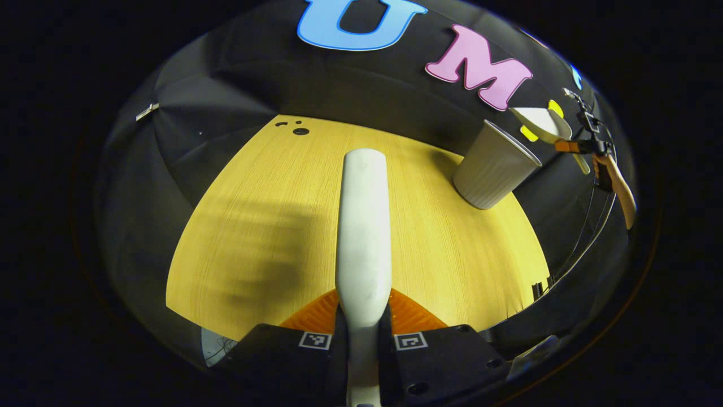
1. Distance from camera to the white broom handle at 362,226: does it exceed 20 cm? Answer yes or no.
No
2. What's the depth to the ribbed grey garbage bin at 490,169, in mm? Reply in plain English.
Along the camera's viewing axis, the ribbed grey garbage bin at 490,169 is 369 mm out.
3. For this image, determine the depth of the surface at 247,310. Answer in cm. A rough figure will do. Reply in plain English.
From where the picture was taken, the surface at 247,310 is about 18 cm away.
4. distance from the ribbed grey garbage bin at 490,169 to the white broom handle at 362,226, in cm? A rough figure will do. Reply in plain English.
The Euclidean distance from the ribbed grey garbage bin at 490,169 to the white broom handle at 362,226 measures 43 cm.
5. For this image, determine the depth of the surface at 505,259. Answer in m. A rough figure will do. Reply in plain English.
From the viewpoint of this photo, the surface at 505,259 is 0.35 m away.
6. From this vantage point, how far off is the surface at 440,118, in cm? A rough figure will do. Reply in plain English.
The range from the camera to the surface at 440,118 is 51 cm.
